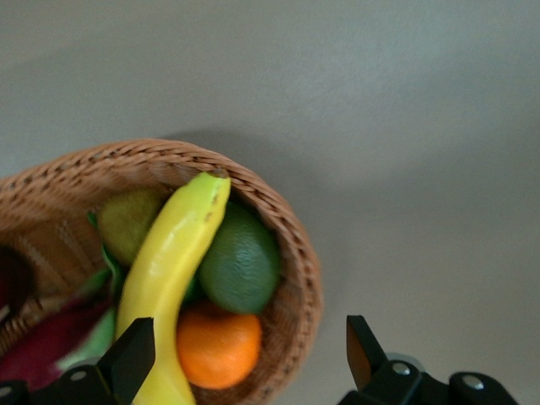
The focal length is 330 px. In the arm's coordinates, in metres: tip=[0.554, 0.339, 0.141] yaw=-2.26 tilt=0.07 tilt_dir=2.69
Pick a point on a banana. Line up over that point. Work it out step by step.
Banana: at (170, 271)
Where the gripper would land: (254, 267)
Gap right in the image ≈ -0.056 m
Gap up in the image ≈ 0.005 m
Image right, in the arm's axes = (cos(yaw), sin(yaw)) = (cos(-2.26), sin(-2.26)) = (-0.636, -0.772)
Image up, in the arm's axes = (-sin(yaw), cos(yaw)) = (0.772, -0.636)
Move = gap right * image right + gap up * image up = -0.056 * (-0.636, -0.772) + 0.005 * (0.772, -0.636) = (0.039, 0.040) m
Goal = tip + move = (0.554, 0.339) + (0.039, 0.040) = (0.593, 0.379) m
Distance to move = sqrt(0.039^2 + 0.040^2) = 0.056 m
Lined up before the move (within 0.02 m)? 0.056 >= 0.02, so no
